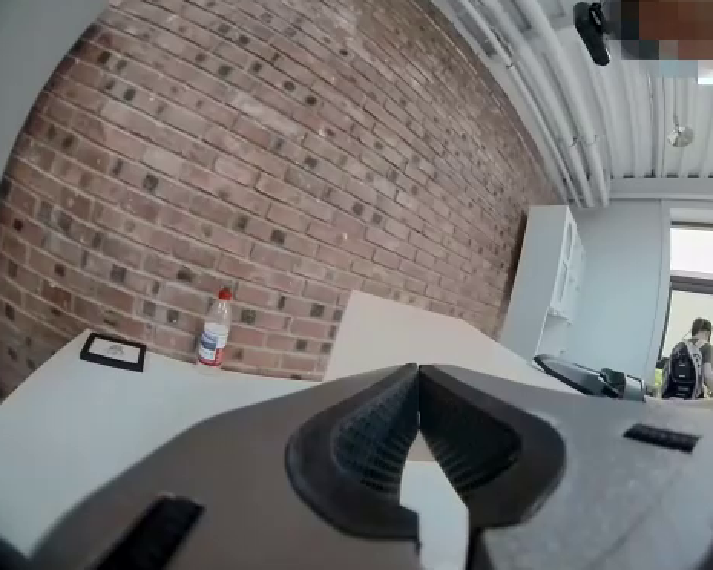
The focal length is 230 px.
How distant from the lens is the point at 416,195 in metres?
0.834

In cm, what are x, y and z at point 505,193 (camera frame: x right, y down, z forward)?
(88.2, -54.6, 113.1)

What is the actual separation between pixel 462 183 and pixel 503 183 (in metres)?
0.434

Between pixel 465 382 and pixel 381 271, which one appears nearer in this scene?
pixel 465 382

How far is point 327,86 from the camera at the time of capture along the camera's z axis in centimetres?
59.2

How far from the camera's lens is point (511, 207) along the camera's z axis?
3.889 ft

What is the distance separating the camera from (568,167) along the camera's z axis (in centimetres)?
131.9

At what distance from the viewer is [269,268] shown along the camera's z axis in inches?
25.94

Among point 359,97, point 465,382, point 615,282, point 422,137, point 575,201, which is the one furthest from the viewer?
point 575,201

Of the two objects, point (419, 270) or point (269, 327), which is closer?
point (269, 327)

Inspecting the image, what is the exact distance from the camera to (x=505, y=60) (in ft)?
2.461

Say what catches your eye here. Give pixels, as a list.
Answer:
- board (394, 333)

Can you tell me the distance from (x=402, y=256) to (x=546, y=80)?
1.382 meters

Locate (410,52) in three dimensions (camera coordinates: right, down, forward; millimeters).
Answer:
(168, -962, 666)

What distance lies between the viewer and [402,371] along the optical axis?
0.338 feet

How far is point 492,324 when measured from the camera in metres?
1.289

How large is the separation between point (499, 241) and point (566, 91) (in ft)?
3.520

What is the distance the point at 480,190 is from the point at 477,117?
0.414 meters
